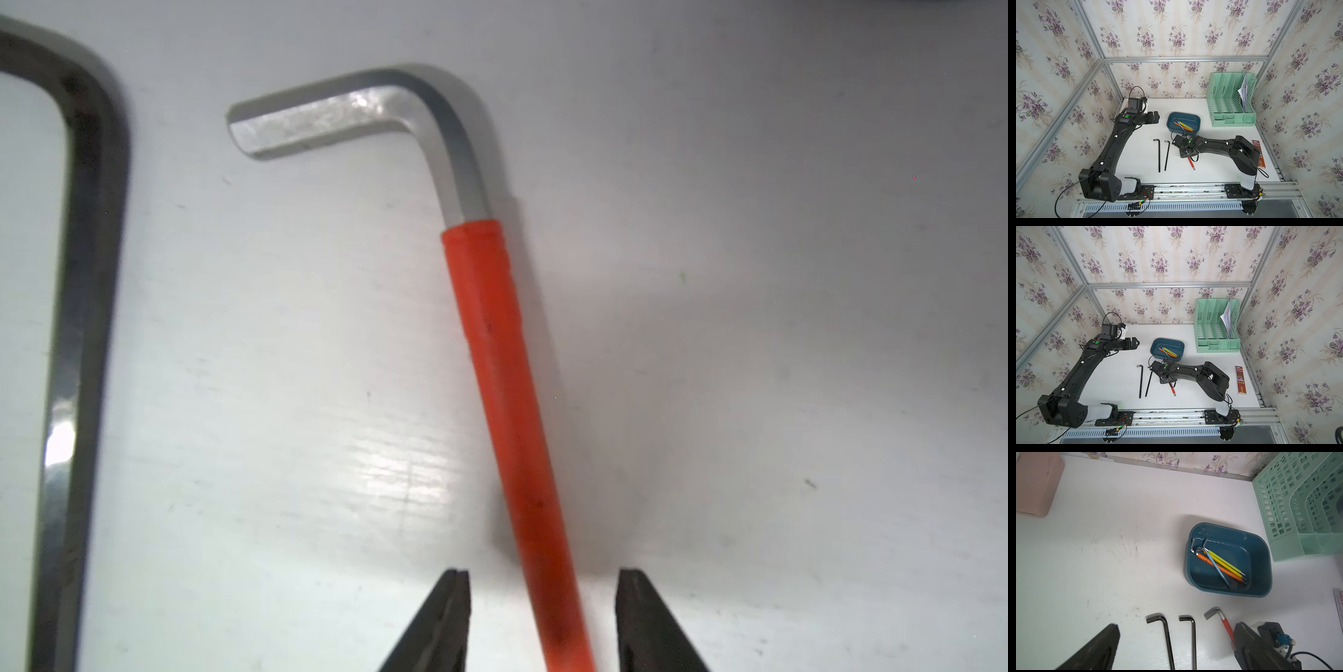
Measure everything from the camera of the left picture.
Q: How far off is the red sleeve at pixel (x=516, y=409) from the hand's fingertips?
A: 41 mm
